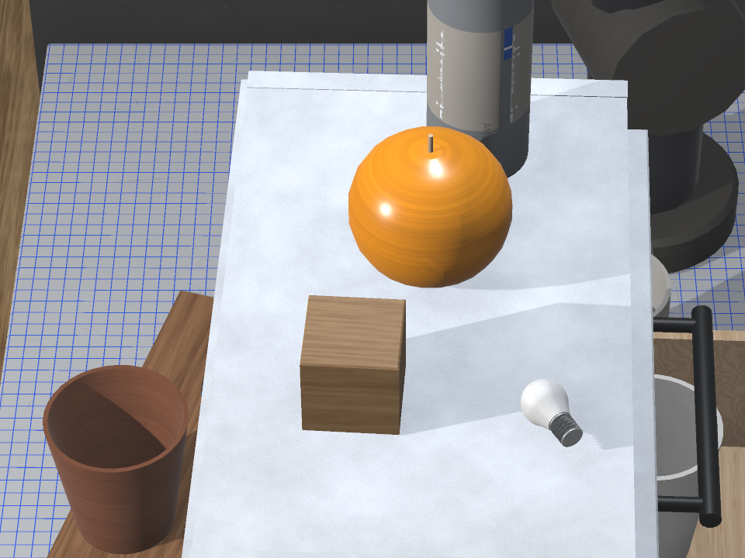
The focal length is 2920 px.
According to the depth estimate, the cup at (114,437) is 1.88 m from the camera.
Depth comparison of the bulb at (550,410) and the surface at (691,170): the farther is the surface at (691,170).
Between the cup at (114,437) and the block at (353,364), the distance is 0.55 m.
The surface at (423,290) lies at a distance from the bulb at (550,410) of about 0.12 m.
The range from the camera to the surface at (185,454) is 1.92 m.
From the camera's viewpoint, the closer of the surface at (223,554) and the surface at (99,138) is the surface at (223,554).
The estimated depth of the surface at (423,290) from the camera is 1.45 m.
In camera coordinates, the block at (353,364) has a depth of 1.35 m.
